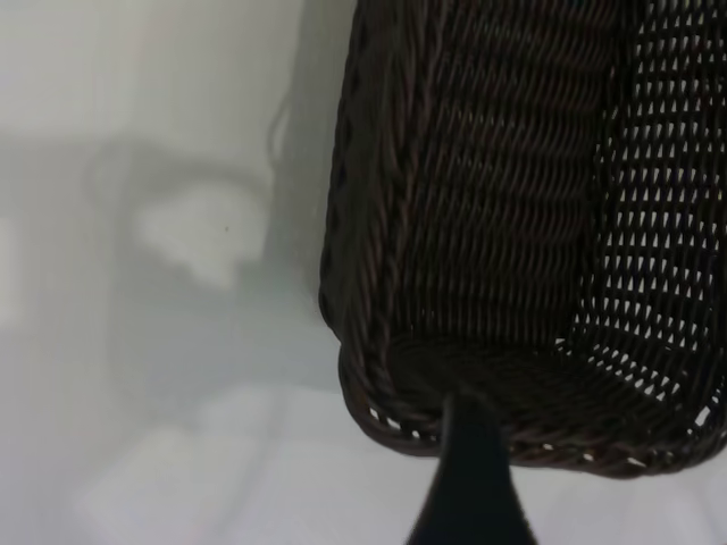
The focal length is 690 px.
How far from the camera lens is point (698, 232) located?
31.6 centimetres

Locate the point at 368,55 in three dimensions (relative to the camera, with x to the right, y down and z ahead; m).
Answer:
(-0.001, -0.090, 0.277)

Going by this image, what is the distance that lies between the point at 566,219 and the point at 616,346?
68 millimetres

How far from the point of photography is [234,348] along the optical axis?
0.33m

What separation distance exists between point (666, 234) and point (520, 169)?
0.07 m

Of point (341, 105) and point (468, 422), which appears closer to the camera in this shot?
point (468, 422)

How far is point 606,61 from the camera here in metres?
0.35

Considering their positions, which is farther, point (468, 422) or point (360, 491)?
point (360, 491)

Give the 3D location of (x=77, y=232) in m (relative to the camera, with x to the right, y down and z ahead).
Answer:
(-0.124, -0.021, 0.296)

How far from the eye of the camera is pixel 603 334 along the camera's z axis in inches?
13.87

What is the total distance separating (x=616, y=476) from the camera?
276mm

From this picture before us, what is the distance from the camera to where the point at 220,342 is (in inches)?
12.71

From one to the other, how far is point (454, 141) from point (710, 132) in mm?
114

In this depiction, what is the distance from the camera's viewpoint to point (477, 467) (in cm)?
9.8

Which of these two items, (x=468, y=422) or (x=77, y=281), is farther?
(x=77, y=281)

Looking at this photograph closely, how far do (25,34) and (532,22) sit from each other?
0.22 meters

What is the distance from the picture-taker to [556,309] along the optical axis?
35.9 centimetres
